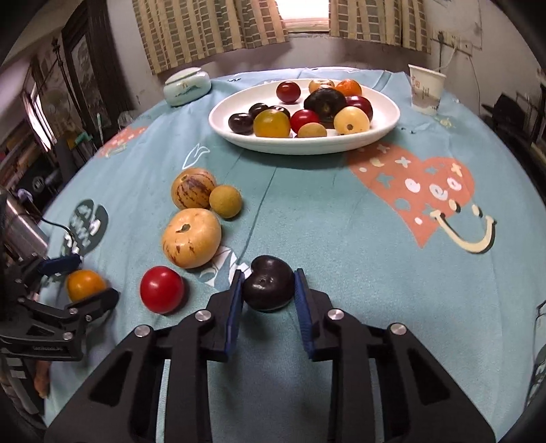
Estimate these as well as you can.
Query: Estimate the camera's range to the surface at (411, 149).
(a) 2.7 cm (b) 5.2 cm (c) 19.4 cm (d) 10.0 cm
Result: (c)
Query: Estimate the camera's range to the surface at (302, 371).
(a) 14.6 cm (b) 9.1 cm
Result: (b)
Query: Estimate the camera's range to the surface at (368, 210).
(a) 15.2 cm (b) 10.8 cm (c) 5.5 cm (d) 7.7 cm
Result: (a)
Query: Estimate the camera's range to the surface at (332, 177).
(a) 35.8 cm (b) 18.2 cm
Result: (b)
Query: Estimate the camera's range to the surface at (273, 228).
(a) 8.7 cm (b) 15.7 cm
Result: (b)
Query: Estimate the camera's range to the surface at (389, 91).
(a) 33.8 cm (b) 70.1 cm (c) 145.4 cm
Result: (a)
